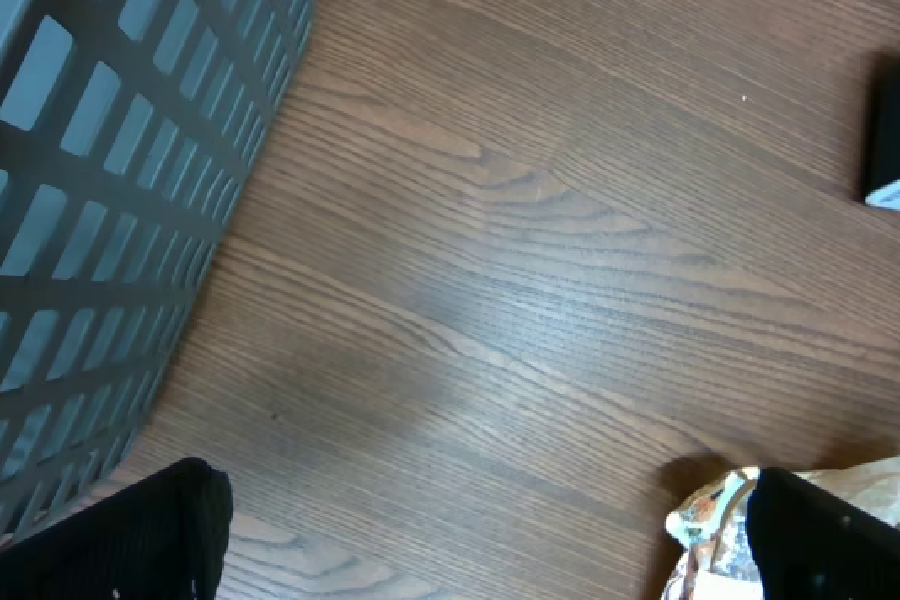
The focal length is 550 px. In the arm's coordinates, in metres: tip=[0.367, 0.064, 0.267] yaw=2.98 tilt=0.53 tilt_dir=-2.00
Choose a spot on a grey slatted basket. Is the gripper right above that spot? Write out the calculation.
Grey slatted basket: pixel (113, 95)
Going straight down, the gripper lands at: (421, 369)
Offset right in the image: about -0.100 m
Offset up in the image: about 0.096 m
Image right, in the arm's axes = (cos(yaw), sin(yaw)) = (cos(2.98), sin(2.98)) = (-0.987, 0.161)
Image up, in the arm's axes = (-sin(yaw), cos(yaw)) = (-0.161, -0.987)
Move = offset right * image right + offset up * image up = -0.100 * (-0.987, 0.161) + 0.096 * (-0.161, -0.987) = (0.083, -0.111) m
New position = tip + move = (0.367, 0.064) + (0.083, -0.111) = (0.450, -0.047) m
Distance to move = sqrt(0.083^2 + (-0.111)^2) = 0.139 m
Lined up (within 0.02 m)? 0.139 >= 0.02, so no
